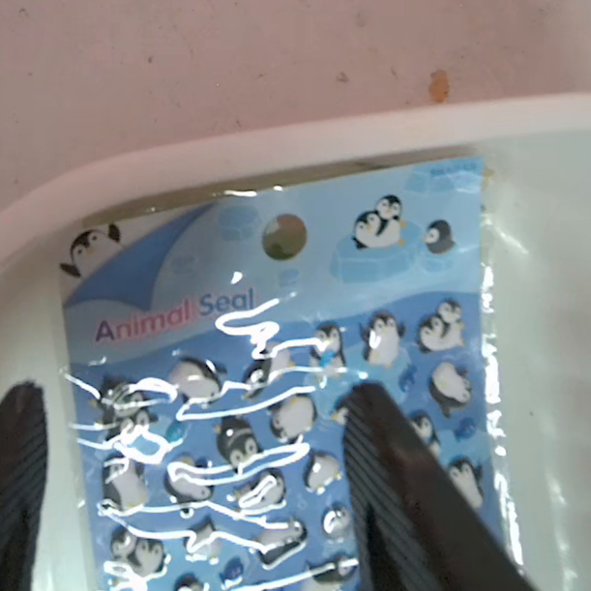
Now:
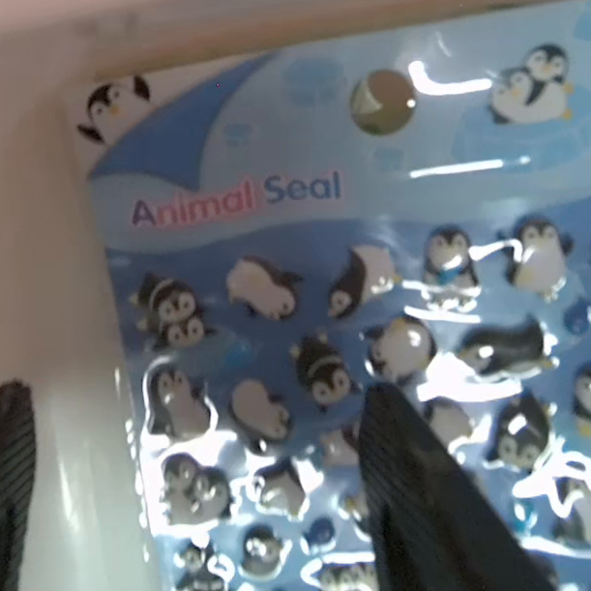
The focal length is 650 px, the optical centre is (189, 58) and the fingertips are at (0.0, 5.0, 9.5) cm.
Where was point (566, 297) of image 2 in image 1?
[400, 366]
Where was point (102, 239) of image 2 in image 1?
[72, 354]
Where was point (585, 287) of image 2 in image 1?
[412, 358]
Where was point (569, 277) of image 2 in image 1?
[402, 352]
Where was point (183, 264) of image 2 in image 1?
[134, 368]
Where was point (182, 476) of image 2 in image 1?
[125, 543]
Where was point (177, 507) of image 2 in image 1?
[122, 568]
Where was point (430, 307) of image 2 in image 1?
[313, 383]
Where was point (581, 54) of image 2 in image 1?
[409, 201]
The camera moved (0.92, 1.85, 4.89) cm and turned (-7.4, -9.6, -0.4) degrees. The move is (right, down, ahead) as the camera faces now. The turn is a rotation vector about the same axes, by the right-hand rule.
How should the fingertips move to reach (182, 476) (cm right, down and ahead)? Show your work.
Match in image 1: (125, 543)
Lens distortion: small, but non-square pixels can throw off triangulation
Estimated depth ≈ 11.2 cm
Right of the camera ≈ -0.1 cm
Down from the camera ≈ 6.7 cm
Offset = (right, down, depth) − fingertips = (-0.1, 6.7, 11.2) − (0.0, 5.0, 9.5) = (-0.1, 1.7, 1.7) cm
If I closed now, would that point be between the fingertips? no
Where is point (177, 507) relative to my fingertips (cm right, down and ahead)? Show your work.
Match in image 1: (122, 568)
Lens distortion: small, but non-square pixels can throw off triangulation
Estimated depth ≈ 11.3 cm
Right of the camera ≈ -0.2 cm
Down from the camera ≈ 7.3 cm
Offset = (right, down, depth) − fingertips = (-0.2, 7.3, 11.3) − (0.0, 5.0, 9.5) = (-0.2, 2.3, 1.8) cm
If I closed now, would that point be between the fingertips? no
